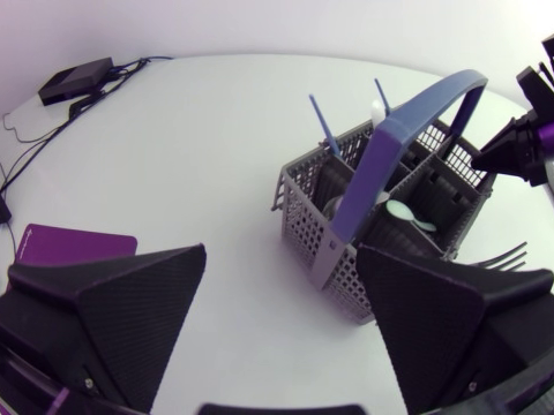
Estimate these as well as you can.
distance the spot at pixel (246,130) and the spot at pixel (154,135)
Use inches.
6.6in
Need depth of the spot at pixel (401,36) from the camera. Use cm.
54.7cm
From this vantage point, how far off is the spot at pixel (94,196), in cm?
33.6cm
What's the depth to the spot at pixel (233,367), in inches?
8.9in
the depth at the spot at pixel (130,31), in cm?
51.7cm
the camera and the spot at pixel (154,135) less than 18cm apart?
nope
